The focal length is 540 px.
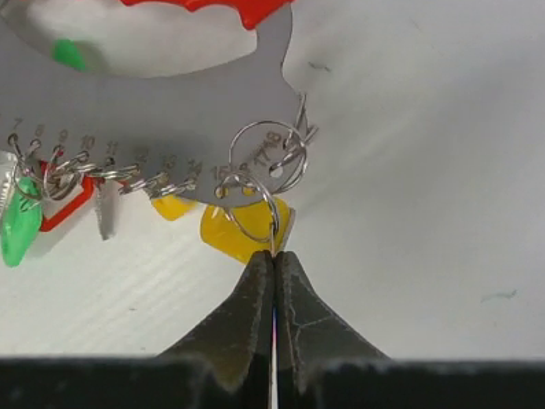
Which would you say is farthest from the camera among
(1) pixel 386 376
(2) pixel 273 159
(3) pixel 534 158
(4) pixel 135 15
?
(3) pixel 534 158

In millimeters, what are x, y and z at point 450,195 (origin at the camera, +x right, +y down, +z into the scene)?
(79, -4, 236)

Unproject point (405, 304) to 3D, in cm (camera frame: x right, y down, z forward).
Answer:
(6.3, 4.7, 25.1)

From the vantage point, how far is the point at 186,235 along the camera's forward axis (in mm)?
238

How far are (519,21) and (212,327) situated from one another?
0.192 m

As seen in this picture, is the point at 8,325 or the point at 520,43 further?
the point at 8,325

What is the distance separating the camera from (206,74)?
167mm

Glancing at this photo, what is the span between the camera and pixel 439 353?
259mm

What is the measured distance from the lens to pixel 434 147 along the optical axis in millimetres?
230

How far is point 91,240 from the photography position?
0.238 metres

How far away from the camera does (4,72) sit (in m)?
0.184

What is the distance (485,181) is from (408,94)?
53 mm

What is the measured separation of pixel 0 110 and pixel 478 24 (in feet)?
0.603

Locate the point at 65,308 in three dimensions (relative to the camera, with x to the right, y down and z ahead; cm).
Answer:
(-9.5, 4.8, 24.7)

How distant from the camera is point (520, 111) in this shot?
22.6 centimetres

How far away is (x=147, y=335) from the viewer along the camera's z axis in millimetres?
252

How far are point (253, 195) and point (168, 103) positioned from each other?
0.040 meters

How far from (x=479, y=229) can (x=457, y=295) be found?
0.034 meters

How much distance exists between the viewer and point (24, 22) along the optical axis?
21.1cm

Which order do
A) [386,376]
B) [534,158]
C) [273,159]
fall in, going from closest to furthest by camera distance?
[386,376], [273,159], [534,158]

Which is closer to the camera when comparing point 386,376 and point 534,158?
point 386,376

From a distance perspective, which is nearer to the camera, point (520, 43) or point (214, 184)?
point (214, 184)

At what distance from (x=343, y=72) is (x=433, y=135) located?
4.7 cm
